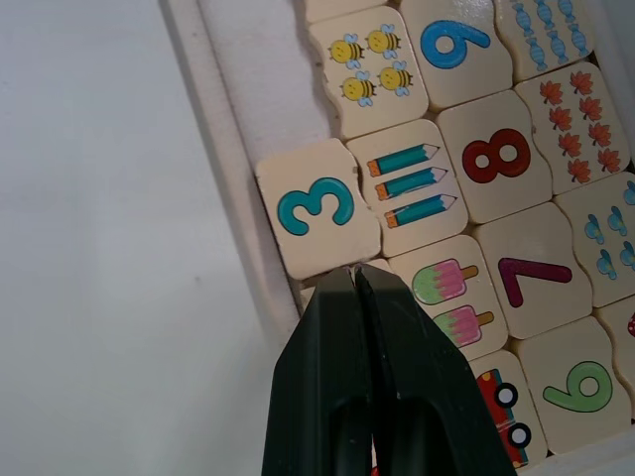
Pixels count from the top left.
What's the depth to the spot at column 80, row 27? 11.4 cm
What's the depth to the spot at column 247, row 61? 11.4 cm
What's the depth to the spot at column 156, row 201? 11.3 cm
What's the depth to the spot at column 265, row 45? 11.4 cm
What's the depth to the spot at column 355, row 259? 11.0 cm
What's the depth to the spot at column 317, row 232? 10.9 cm
